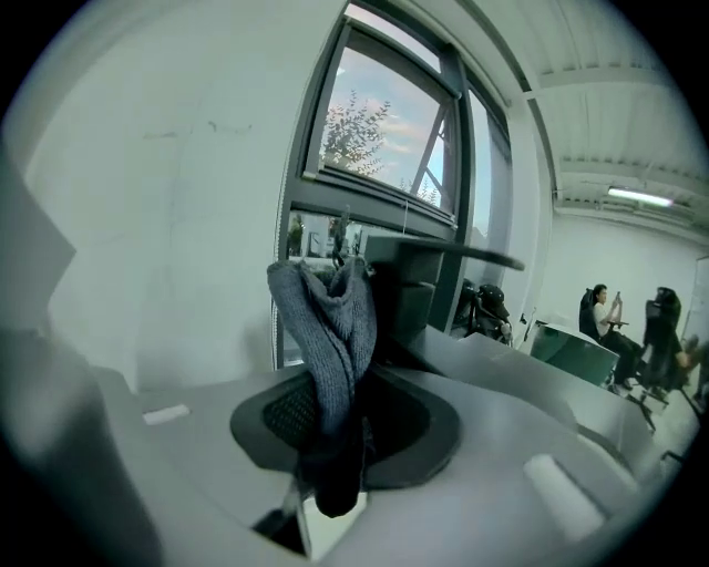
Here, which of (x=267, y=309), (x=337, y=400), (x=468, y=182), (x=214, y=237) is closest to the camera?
(x=337, y=400)

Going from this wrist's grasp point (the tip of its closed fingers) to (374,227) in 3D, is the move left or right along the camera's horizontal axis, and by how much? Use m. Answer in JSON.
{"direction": "right", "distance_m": 0.091}

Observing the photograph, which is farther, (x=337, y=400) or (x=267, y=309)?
(x=267, y=309)

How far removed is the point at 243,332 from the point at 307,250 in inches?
16.00

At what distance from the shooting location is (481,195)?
2.981 ft

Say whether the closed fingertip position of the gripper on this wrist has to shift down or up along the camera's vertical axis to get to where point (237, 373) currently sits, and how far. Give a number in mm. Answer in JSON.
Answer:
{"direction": "down", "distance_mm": 48}

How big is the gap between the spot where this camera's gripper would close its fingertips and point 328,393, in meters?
0.031

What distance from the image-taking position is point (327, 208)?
44.1 centimetres

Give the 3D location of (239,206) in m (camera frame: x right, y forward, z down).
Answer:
(-0.097, 0.123, -0.064)

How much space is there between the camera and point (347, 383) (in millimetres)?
80

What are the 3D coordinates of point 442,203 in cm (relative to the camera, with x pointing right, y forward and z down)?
(43.3, 69.4, -36.6)

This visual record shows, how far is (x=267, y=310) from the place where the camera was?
0.154m

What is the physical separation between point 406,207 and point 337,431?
24.31 inches

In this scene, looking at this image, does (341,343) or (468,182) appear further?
(468,182)

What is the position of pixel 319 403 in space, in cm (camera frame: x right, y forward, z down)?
(-1.7, 7.8, 6.7)

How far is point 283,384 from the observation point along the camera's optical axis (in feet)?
0.226

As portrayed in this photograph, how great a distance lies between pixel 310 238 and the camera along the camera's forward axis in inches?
20.24

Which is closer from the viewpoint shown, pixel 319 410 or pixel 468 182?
pixel 319 410

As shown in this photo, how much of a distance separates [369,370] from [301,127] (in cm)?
48.1

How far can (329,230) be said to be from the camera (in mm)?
532

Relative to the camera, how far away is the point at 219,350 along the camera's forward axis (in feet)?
0.444

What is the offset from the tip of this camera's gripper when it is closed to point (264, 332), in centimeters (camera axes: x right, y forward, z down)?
(-8.2, 4.9, 0.1)

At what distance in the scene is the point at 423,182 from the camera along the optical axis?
63.8cm

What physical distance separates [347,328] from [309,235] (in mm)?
471

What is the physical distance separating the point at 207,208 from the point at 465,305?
4.724ft

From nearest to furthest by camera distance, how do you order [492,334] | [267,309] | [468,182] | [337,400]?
[337,400], [267,309], [468,182], [492,334]

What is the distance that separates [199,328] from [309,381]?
0.430ft
